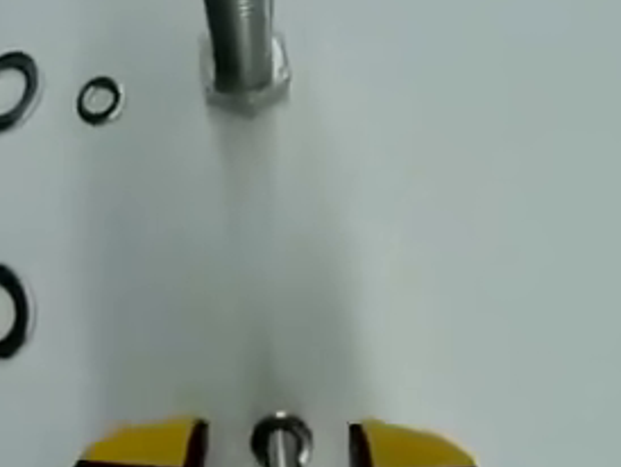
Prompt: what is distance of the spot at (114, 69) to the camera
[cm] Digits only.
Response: 16.2

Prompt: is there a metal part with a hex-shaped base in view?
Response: Yes, there's one near the top of the photo.

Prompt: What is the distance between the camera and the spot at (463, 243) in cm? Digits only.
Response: 16.2

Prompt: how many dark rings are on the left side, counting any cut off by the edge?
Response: There are three rings on the left side.

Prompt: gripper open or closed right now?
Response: It's open, with a clear gap between the fingers.

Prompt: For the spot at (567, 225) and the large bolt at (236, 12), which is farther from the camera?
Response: spot at (567, 225)

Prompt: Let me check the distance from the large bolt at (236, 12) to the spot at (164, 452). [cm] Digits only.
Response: 10.5

